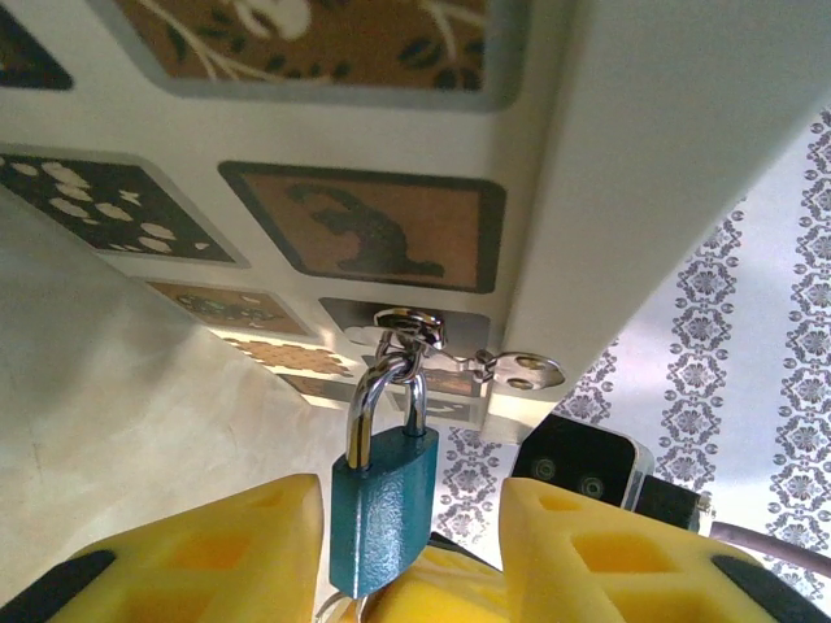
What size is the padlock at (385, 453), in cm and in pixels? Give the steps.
Physical size ≈ 4.3 cm
Opposite edges: (373, 592), (394, 353)
Size in the image = √((394 − 373)² + (592 − 353)²) = 240 px
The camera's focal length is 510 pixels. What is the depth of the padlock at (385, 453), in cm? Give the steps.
Depth = focal length × physical size / size in the image = 510 × 4.3 / 240 = 9.1 cm
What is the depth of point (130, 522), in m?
0.103
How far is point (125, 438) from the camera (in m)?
0.098
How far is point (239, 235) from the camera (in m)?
0.067
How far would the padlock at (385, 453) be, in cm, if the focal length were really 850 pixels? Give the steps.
Depth = focal length × physical size / size in the image = 850 × 4.3 / 240 = 15.2 cm
